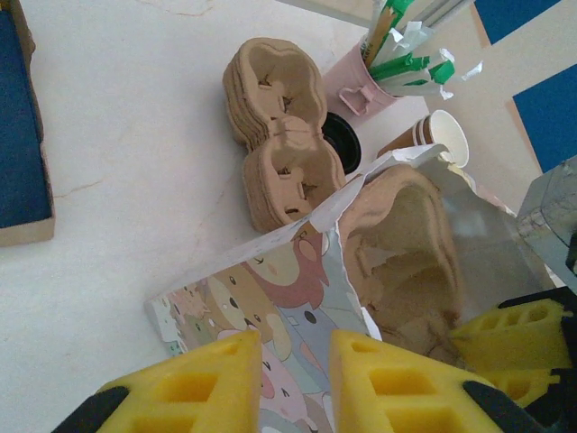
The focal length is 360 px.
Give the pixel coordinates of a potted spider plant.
potted spider plant not visible

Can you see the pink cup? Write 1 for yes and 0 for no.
1

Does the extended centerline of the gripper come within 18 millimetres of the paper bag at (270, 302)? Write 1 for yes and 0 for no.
0

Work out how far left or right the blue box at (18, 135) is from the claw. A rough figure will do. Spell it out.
two hundred twenty millimetres to the left

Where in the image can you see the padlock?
can't see any padlock

